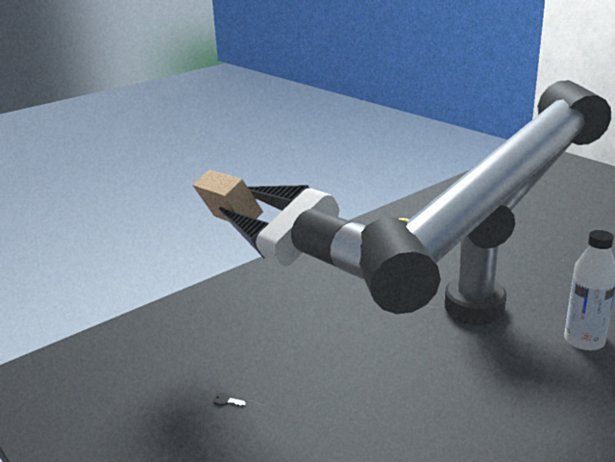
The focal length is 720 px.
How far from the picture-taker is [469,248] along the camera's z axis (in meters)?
1.03

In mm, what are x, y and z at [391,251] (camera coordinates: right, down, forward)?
(78, 19, 674)

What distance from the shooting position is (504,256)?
1.24m

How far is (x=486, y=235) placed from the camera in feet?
3.27

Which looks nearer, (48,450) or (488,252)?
(48,450)

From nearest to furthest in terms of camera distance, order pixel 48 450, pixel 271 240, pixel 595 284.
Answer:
pixel 271 240
pixel 48 450
pixel 595 284

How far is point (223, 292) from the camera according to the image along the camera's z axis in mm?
1170

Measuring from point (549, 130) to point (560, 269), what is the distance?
377 mm

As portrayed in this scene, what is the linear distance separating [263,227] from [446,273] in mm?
455

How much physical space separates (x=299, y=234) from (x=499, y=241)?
0.34 m

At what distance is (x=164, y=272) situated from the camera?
2.91m

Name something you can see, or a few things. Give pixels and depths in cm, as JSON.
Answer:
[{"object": "bottle", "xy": [592, 294], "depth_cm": 95.8}, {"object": "key", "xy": [226, 399], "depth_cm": 92.9}, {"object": "box", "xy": [227, 194], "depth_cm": 91.2}]

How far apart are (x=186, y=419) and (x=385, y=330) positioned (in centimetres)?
31.8

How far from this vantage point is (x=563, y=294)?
112.5 cm

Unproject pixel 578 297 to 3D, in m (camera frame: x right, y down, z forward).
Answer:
(0.365, 0.090, 0.973)

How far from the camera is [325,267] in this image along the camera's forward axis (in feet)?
4.03

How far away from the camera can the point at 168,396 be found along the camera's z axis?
94.6 cm

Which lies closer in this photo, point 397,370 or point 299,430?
point 299,430
